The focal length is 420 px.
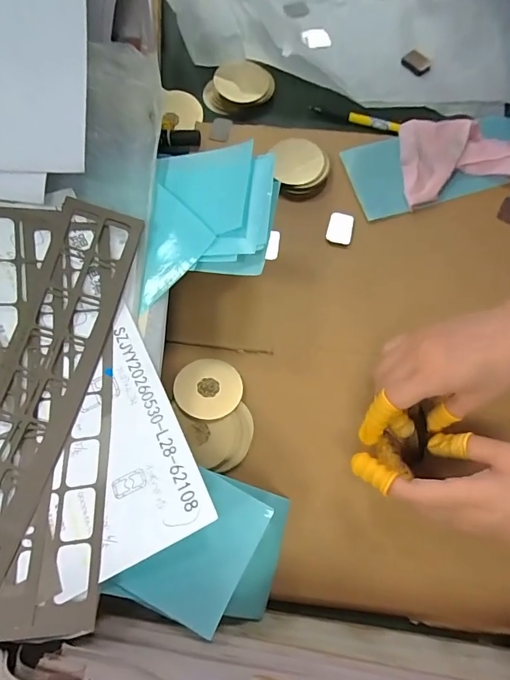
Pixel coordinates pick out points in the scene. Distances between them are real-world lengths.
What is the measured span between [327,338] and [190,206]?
17.6 cm

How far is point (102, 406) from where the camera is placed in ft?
1.028

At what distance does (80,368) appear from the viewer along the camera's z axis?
1.072ft

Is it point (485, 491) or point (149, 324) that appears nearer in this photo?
point (485, 491)

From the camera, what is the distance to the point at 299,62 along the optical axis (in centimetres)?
48.7

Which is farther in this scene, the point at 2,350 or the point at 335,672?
the point at 2,350

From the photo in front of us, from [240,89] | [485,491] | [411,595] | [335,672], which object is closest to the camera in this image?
[335,672]

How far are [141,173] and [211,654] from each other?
37.3cm

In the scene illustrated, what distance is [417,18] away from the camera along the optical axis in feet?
1.821

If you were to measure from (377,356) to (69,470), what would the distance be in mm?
283

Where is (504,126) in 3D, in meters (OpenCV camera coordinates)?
(0.287, -0.245, 0.497)

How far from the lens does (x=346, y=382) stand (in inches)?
15.56

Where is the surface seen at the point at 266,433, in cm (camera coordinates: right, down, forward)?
(1.0, 8.3, 37.0)

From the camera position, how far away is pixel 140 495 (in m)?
0.276

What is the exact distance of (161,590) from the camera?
0.858ft

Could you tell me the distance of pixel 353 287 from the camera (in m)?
0.428

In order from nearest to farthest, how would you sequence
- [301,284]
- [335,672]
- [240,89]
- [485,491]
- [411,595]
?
[335,672] < [485,491] < [411,595] < [301,284] < [240,89]

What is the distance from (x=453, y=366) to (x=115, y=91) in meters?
0.361

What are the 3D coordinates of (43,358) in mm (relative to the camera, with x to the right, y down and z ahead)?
(-166, 15, 328)

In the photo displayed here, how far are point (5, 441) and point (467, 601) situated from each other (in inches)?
14.66

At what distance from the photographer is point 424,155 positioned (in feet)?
1.480

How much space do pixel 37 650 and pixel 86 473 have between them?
0.102 meters

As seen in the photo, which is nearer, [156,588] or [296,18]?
[156,588]
